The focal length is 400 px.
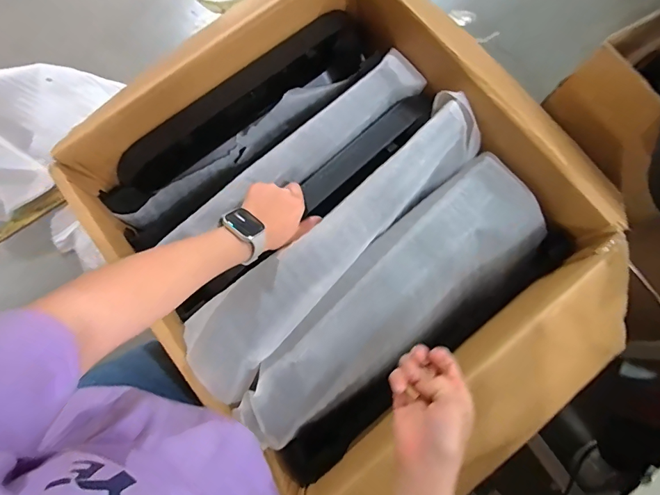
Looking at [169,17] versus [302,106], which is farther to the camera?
[169,17]

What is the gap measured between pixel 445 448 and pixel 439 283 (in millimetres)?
259

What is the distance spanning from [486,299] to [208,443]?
436mm

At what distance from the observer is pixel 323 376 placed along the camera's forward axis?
0.503 m

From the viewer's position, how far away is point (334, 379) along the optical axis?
1.692 ft

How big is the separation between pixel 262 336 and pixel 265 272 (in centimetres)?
8.0

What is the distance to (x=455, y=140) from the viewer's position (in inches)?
23.22

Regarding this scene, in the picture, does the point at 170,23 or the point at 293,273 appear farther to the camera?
the point at 170,23

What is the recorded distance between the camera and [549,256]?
59.4cm

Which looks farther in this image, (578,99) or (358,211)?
(578,99)

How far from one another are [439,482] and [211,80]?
1.971ft

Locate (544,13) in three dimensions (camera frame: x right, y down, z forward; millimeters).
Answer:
(955, -1043, 1799)

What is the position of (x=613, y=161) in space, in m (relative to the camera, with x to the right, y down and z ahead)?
(0.491, -0.149, 0.700)

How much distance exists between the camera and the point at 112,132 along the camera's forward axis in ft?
1.836

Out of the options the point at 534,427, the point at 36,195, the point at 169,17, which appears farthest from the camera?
the point at 169,17

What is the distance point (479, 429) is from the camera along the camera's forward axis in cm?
52.6

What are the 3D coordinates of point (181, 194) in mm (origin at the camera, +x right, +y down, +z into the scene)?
(-242, -87, 657)

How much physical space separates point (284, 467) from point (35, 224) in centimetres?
135.1

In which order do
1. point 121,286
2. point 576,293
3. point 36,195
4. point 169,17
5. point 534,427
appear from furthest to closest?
1. point 169,17
2. point 36,195
3. point 534,427
4. point 576,293
5. point 121,286

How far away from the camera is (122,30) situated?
1501mm

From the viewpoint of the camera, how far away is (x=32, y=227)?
1.407 metres

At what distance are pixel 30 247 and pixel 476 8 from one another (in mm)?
2098

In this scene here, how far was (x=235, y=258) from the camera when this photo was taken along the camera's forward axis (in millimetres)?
479
